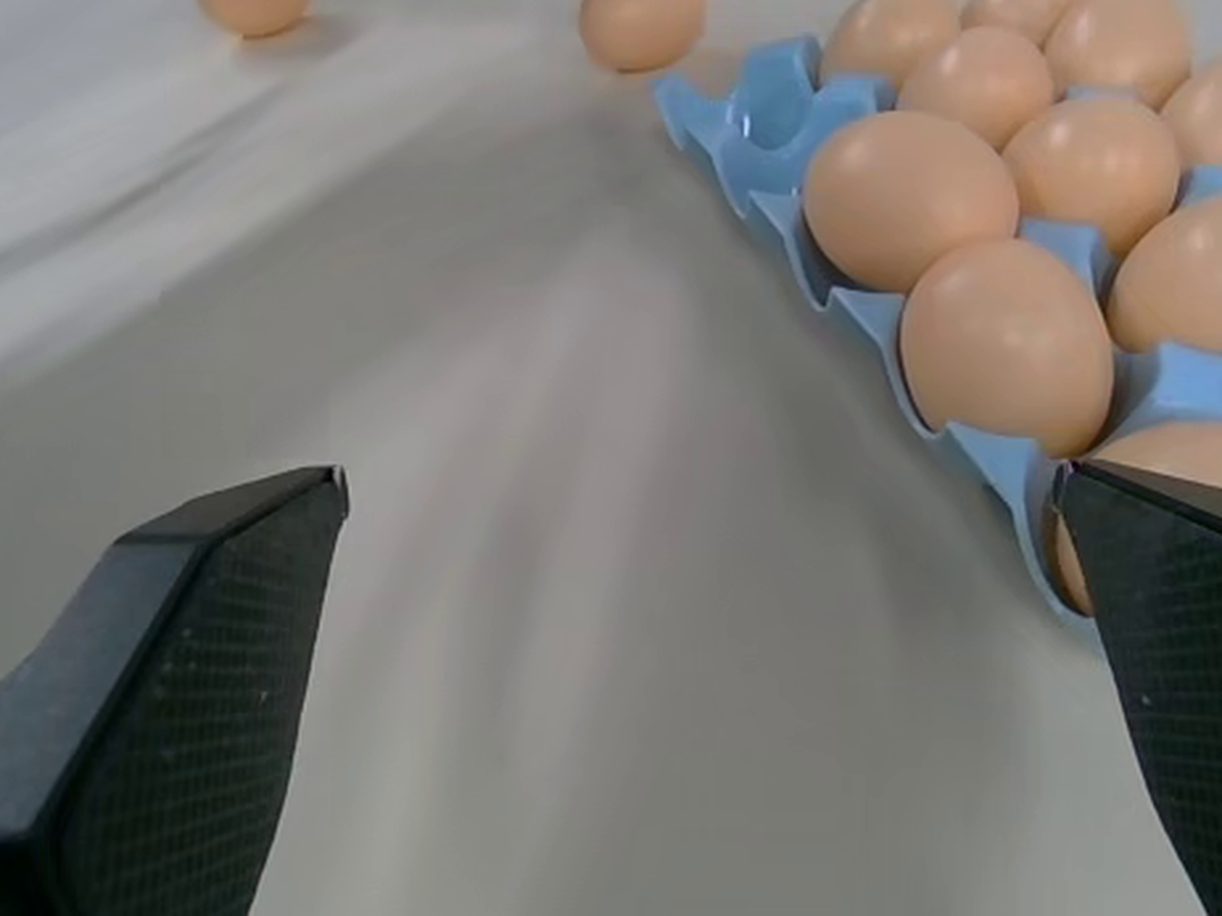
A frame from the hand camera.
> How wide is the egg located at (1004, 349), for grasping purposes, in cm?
About 4.2 centimeters.
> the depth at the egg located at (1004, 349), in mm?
About 207 millimeters.
